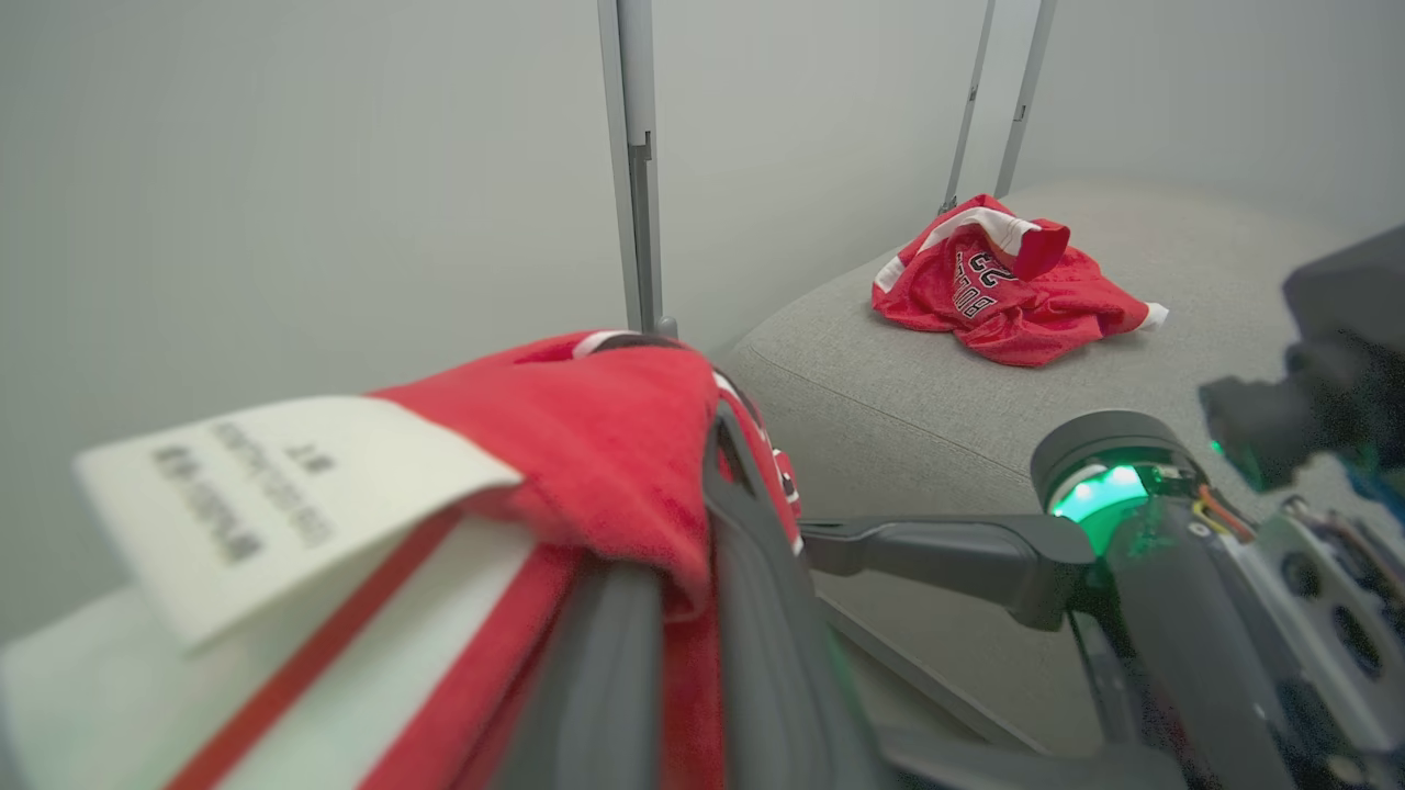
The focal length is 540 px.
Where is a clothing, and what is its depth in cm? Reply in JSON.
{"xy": [988, 281], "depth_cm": 44.6}
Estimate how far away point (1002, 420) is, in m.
0.396
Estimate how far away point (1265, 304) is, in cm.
50.2
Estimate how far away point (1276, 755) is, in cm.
7.3
